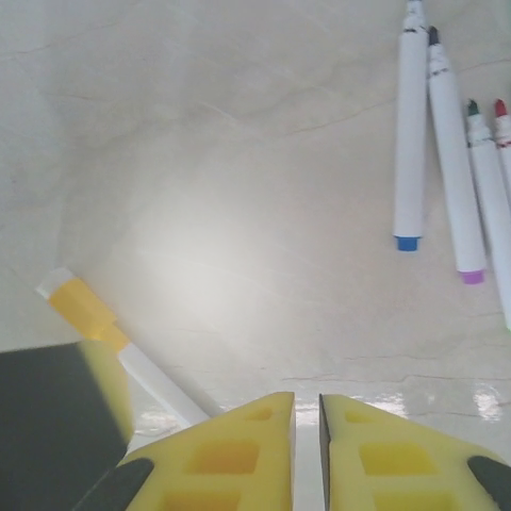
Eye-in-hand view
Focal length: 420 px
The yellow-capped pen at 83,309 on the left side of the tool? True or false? true
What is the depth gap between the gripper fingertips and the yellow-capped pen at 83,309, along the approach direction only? Around 74 mm forward.
